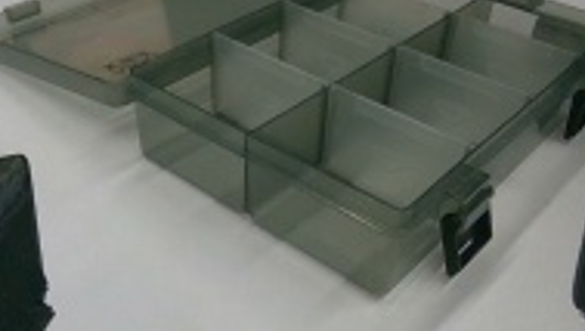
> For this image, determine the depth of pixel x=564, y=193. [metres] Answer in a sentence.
Measured from the camera, pixel x=564, y=193 is 0.292 m away.
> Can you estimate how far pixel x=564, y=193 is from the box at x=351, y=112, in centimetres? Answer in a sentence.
The distance of the box at x=351, y=112 from pixel x=564, y=193 is about 10.2 cm.
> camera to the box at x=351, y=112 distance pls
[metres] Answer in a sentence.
The box at x=351, y=112 sits 0.267 m from the camera.
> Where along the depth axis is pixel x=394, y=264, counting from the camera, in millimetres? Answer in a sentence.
Pixel x=394, y=264 lies at roughly 223 mm from the camera.
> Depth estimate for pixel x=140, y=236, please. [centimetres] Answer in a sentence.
Looking through the camera, pixel x=140, y=236 is about 25.3 cm away.
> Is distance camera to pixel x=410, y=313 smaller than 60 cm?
Yes.
